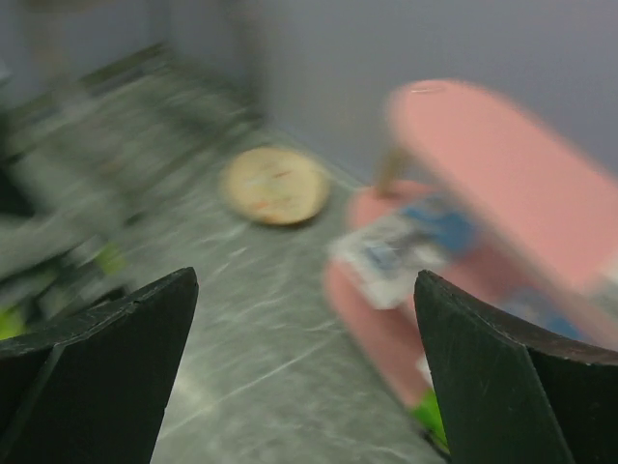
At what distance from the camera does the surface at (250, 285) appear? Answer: 61.2 centimeters, roughly.
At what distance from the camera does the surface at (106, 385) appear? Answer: 8.7 centimeters, roughly.
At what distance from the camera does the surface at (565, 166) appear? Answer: 34.5 centimeters, roughly.
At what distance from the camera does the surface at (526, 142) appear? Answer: 35.5 centimeters, roughly.
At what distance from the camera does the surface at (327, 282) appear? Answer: 64.1 centimeters, roughly.
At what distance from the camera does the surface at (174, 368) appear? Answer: 12.7 centimeters, roughly.
